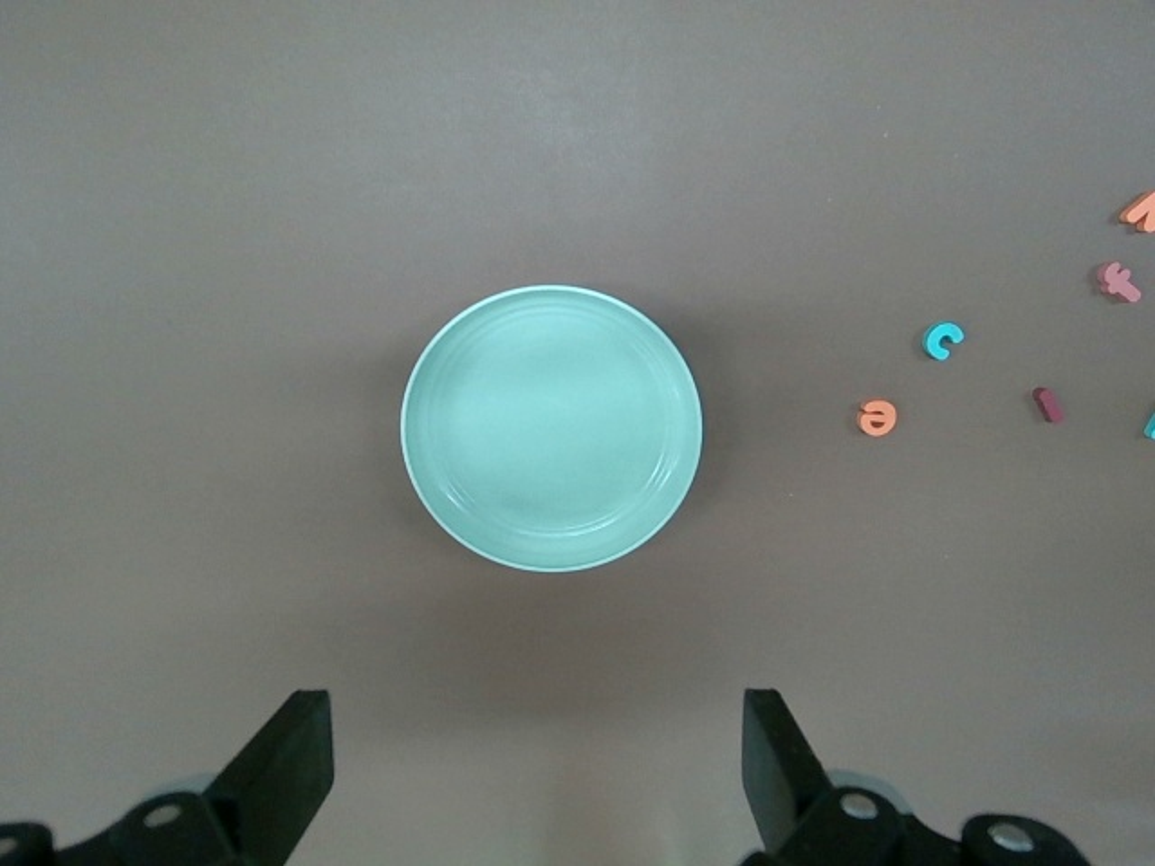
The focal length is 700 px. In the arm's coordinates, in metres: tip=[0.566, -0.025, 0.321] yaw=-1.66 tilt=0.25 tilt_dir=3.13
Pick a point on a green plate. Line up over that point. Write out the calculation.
Green plate: pixel (551, 410)
Spot straight below the gripper: (556, 374)
Offset right in the picture: about -0.005 m
Offset up in the picture: about -0.025 m
Picture right, in the arm's axes = (cos(yaw), sin(yaw)) = (cos(-1.66), sin(-1.66)) = (-0.089, -0.996)
Picture up, in the arm's axes = (-sin(yaw), cos(yaw)) = (0.996, -0.089)
Move = offset right * picture right + offset up * picture up = -0.005 * (-0.089, -0.996) + (-0.025) * (0.996, -0.089) = (-0.024, 0.007) m
Goal = tip + move = (0.566, -0.025) + (-0.024, 0.007) = (0.542, -0.018) m
Length of the move = sqrt((-0.024)^2 + 0.007^2) = 0.025 m
Lined up already (within 0.02 m)? 0.025 >= 0.02, so no
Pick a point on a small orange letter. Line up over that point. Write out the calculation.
Small orange letter: pixel (879, 415)
Spot straight below the gripper: (556, 374)
Offset right in the picture: about 0.223 m
Offset up in the picture: about -0.036 m
Picture right, in the arm's axes = (cos(yaw), sin(yaw)) = (cos(-1.66), sin(-1.66)) = (-0.089, -0.996)
Picture up, in the arm's axes = (-sin(yaw), cos(yaw)) = (0.996, -0.089)
Move = offset right * picture right + offset up * picture up = 0.223 * (-0.089, -0.996) + (-0.036) * (0.996, -0.089) = (-0.056, -0.219) m
Goal = tip + move = (0.566, -0.025) + (-0.056, -0.219) = (0.510, -0.244) m
Length of the move = sqrt((-0.056)^2 + (-0.219)^2) = 0.226 m
Lined up already (within 0.02 m)? 0.226 >= 0.02, so no
